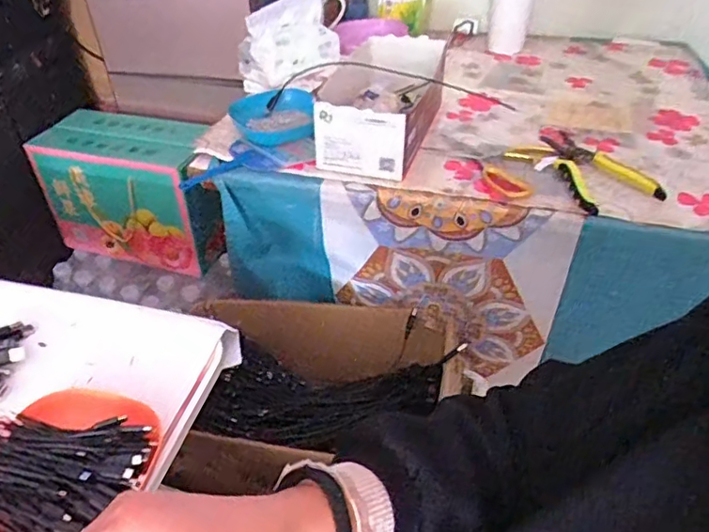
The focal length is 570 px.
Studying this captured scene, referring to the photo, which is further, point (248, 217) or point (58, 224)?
point (58, 224)

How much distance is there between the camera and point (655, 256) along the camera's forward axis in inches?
27.32

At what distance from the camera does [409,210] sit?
733 mm

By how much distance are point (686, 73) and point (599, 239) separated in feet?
1.55

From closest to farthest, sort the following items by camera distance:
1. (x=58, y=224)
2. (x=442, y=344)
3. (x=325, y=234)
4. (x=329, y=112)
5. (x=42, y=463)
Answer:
(x=42, y=463), (x=329, y=112), (x=325, y=234), (x=442, y=344), (x=58, y=224)

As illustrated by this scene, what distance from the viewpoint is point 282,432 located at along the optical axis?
0.76 metres

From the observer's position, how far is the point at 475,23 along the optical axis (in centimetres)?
109.2

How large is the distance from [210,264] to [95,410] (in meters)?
0.59

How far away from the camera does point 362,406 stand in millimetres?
793

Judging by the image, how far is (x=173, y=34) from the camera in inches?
36.32

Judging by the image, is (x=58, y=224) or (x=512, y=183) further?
(x=58, y=224)

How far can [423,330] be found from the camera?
2.833 feet

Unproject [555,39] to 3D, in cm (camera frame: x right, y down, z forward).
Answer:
(37.3, -42.2, 109.9)

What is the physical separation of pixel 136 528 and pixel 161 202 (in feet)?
2.64

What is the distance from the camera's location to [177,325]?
58.1 cm

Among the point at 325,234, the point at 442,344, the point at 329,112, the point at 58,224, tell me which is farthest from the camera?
the point at 58,224

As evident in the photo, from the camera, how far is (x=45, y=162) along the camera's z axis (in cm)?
97.6

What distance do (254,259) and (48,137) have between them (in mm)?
453

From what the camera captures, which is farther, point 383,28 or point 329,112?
point 383,28

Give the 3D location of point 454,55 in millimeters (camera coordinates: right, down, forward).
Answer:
(171, -360, 994)

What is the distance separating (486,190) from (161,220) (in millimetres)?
574

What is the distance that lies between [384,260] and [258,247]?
201 mm

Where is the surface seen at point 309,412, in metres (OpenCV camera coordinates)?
(-0.063, 0.203, 0.788)
